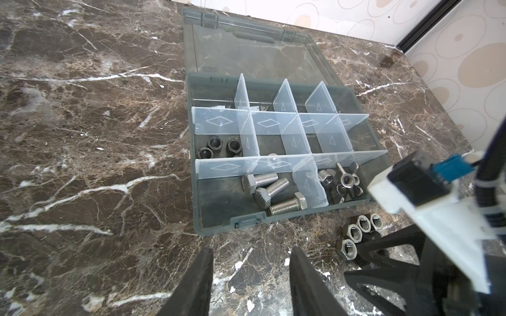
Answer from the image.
Wrist-cam up/down from the gripper's centerline toward the dark grey organizer box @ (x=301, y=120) ... Up.
the nut @ (x=352, y=232) forward separation from the fingertips along the gripper's axis ... 12.9 centimetres.
the dark grey organizer box z distance from camera ... 27.3 centimetres.
sideways alignment to the nut @ (x=352, y=232) ... 15.4 centimetres to the right.
